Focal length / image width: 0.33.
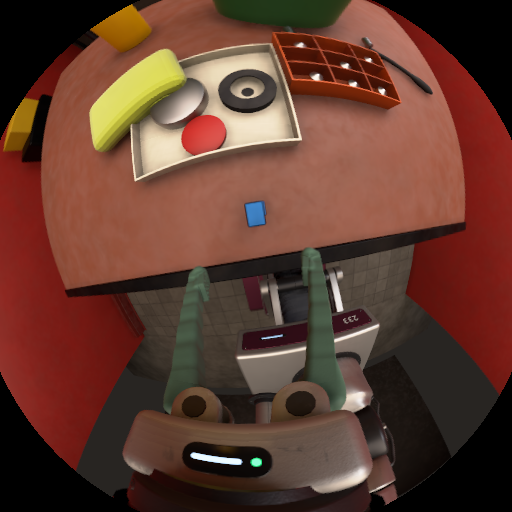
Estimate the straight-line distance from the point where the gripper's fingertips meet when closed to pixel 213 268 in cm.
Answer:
12.2

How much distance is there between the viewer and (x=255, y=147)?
205mm

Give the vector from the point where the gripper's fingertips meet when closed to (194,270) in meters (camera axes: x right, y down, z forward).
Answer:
(-0.059, 0.003, -0.013)

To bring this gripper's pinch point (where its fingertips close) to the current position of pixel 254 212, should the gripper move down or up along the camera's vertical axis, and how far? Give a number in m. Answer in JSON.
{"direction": "up", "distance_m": 0.052}

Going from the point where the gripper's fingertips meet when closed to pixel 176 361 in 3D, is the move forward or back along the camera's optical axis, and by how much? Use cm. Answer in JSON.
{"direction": "back", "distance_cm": 11.2}

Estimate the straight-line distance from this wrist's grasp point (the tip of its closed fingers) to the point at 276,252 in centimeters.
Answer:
10.7

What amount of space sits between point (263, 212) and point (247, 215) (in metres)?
0.01

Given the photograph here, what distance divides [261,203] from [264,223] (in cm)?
1.9

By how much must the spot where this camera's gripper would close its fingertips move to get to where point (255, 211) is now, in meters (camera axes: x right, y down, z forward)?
(0.002, -0.053, -0.019)

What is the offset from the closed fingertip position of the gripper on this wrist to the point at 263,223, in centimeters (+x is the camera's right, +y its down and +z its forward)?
(0.9, -4.3, -1.5)

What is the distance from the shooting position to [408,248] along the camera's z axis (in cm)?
115.3

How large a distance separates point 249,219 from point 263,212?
0.048 ft

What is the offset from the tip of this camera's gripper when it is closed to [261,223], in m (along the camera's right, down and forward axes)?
(0.007, -0.043, -0.015)

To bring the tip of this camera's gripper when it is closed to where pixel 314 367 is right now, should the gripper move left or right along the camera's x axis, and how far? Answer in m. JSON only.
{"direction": "right", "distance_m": 0.023}

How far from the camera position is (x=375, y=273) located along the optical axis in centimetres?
123.1

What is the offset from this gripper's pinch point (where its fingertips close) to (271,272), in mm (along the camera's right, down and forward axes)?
(27, 15, 103)

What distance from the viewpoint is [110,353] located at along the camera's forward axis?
0.93 m

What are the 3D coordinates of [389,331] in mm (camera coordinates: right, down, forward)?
(1688, 955, 1521)

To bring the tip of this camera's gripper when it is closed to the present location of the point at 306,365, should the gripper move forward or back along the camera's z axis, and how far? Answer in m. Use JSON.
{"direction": "back", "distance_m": 0.120}

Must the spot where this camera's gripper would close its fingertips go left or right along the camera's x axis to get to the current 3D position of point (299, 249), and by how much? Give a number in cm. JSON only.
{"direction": "right", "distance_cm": 7.3}
